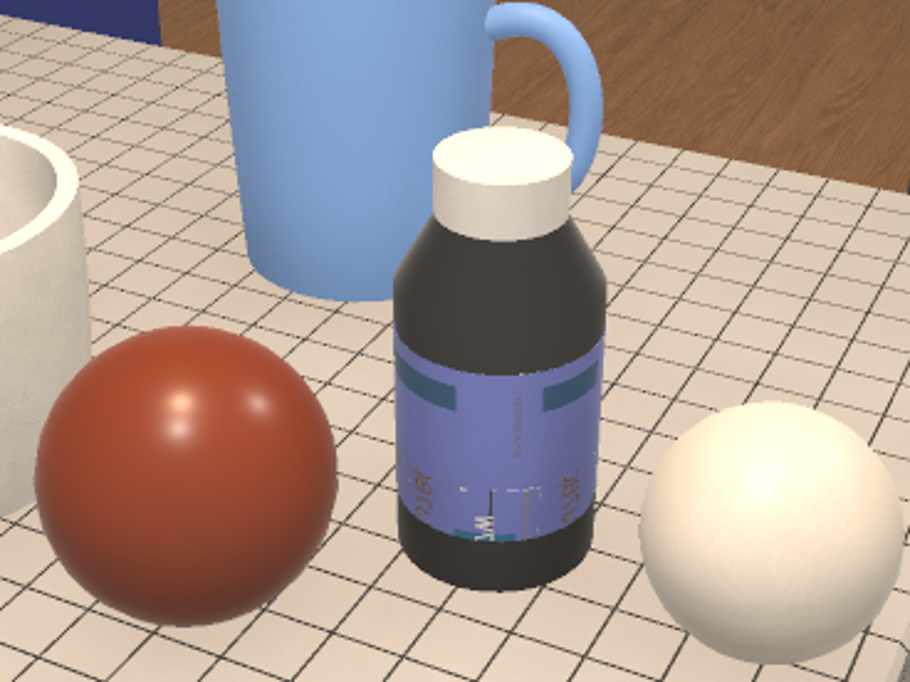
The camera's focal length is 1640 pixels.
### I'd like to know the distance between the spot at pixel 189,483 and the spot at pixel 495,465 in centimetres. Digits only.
7

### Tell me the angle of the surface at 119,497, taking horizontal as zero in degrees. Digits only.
63

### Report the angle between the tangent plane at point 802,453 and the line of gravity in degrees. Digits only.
71

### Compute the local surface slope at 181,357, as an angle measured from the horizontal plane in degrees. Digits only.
7

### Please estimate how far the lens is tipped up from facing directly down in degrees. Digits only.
59

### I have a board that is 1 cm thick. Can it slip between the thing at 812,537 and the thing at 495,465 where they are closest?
yes

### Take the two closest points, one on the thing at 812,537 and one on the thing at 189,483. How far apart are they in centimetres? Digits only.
7

